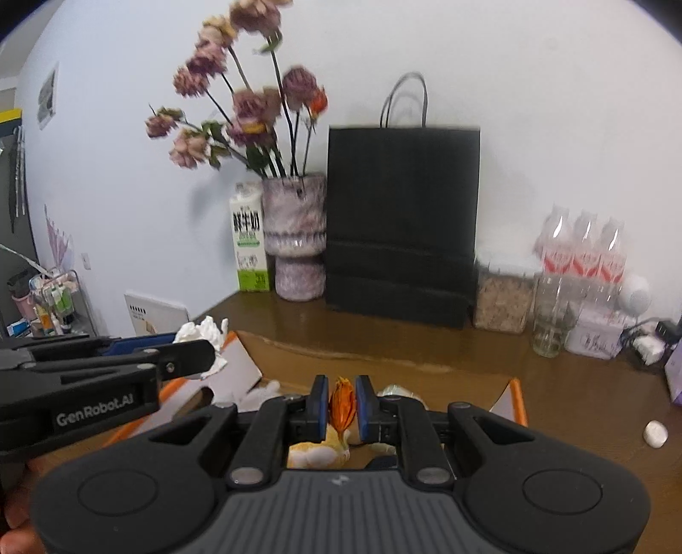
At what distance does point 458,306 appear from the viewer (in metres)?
0.50

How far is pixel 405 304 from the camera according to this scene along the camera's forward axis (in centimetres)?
53.5

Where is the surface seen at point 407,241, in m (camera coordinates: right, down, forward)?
(0.105, -0.107, 0.497)

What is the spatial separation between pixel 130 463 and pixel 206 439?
0.02 m

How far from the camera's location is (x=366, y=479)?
55 millimetres

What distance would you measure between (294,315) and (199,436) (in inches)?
20.23

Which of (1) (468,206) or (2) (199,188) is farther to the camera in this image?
(2) (199,188)

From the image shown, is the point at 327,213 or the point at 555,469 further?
the point at 327,213

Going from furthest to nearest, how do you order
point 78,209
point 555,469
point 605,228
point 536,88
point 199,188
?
1. point 78,209
2. point 199,188
3. point 605,228
4. point 536,88
5. point 555,469

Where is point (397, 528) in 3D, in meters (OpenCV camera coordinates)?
(0.009, 0.035, 0.041)

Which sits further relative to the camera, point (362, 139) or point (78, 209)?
point (78, 209)

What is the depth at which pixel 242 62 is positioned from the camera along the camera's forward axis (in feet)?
1.81

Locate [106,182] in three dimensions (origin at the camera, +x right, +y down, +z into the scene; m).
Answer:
(-0.909, -0.483, 0.902)

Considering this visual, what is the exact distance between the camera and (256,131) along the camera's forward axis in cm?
41.4

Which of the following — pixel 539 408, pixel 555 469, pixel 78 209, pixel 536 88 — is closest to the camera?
pixel 555 469

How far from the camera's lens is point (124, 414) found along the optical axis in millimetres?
89

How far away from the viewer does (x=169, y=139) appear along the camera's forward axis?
71.7cm

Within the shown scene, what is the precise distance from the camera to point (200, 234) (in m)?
0.81

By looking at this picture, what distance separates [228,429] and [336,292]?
0.51 metres

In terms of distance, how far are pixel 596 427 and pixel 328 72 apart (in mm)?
745

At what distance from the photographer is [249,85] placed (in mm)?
573

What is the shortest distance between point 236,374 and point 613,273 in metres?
0.64

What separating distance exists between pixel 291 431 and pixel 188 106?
35.32 inches
